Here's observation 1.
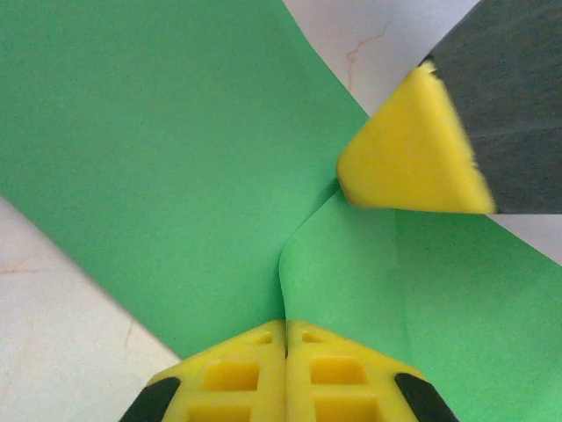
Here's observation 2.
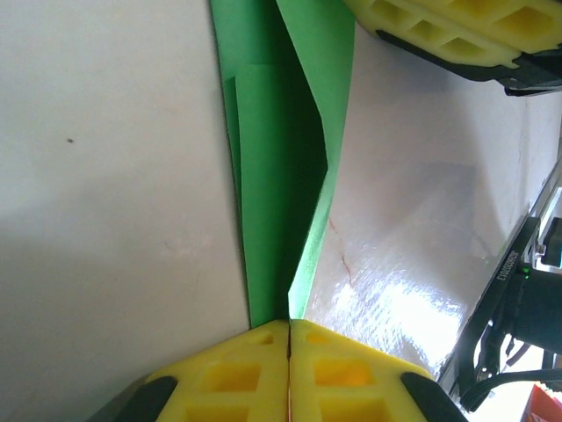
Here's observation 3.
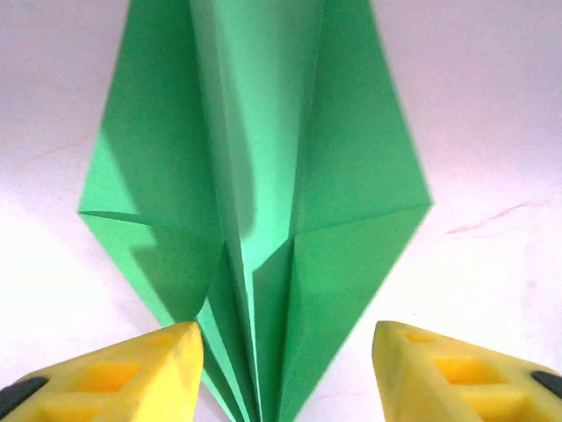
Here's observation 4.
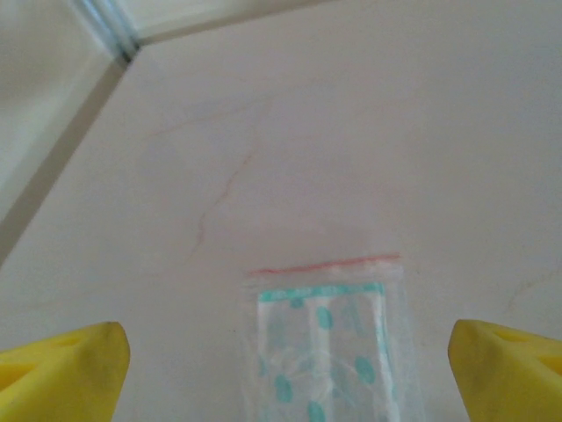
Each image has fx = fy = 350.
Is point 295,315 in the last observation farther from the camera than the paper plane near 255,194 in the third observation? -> yes
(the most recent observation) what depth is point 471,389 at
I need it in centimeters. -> 8.4
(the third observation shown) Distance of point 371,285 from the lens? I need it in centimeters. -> 11.8
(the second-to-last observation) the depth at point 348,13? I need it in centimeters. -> 12.7
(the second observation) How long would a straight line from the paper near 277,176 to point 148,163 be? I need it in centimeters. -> 3.2
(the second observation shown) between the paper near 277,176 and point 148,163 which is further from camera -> paper near 277,176
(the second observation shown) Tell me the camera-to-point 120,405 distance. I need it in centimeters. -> 6.7
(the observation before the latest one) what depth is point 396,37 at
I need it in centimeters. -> 13.1
